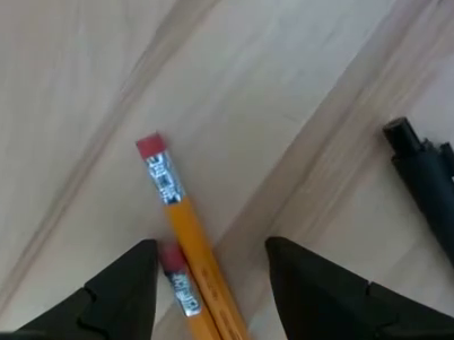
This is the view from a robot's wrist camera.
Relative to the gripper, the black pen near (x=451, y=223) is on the right.
